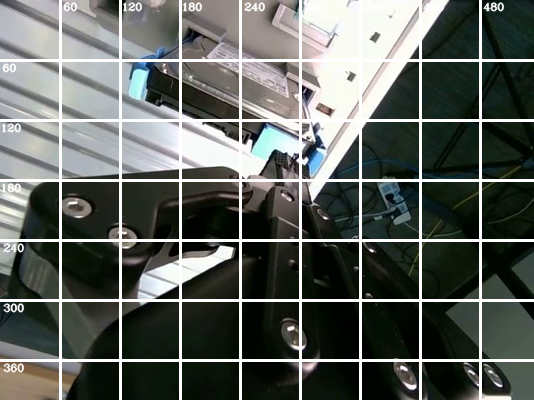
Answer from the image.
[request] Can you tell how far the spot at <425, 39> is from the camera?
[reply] roughly 102.4 centimetres
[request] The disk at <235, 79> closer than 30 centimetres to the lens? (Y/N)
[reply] Y
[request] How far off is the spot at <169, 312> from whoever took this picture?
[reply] roughly 6.5 centimetres
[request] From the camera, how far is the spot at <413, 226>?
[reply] roughly 140.8 centimetres
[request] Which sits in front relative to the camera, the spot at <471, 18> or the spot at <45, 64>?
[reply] the spot at <45, 64>
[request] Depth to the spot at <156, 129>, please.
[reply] roughly 35.1 centimetres
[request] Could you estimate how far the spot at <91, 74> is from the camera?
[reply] roughly 32.1 centimetres
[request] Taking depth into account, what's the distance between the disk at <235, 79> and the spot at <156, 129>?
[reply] roughly 17.5 centimetres
